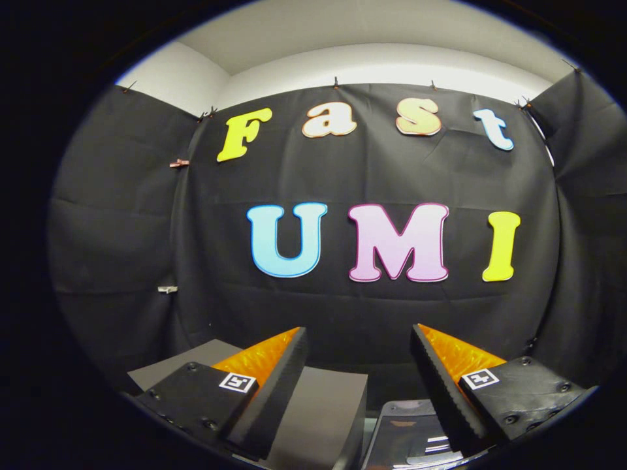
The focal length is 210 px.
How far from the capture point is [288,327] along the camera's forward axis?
0.741 meters

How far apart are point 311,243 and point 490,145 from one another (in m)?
0.832

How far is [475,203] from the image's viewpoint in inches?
21.79

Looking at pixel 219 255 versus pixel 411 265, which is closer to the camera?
pixel 411 265

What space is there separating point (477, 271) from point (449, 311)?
0.620 feet

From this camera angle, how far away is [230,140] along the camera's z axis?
86.7 cm

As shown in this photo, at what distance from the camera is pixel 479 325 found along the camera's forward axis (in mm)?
523

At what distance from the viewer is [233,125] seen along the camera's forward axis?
2.867 feet

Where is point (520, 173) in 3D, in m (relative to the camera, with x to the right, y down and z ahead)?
(0.792, -0.301, 0.482)

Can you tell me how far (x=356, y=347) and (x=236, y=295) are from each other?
0.535 m

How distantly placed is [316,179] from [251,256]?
16.11 inches

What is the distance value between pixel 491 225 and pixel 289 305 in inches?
31.89

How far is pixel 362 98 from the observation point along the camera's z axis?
68.3 cm

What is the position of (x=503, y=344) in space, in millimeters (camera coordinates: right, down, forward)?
(743, 538, 470)

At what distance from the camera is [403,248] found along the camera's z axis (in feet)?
2.055

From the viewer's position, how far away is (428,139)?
60.7cm

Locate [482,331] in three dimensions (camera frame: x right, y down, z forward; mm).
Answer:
(612, 434, 514)

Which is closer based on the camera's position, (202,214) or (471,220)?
(471,220)

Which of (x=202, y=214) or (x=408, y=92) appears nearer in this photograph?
(x=408, y=92)

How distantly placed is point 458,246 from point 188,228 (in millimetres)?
1158

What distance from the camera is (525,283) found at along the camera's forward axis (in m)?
0.467
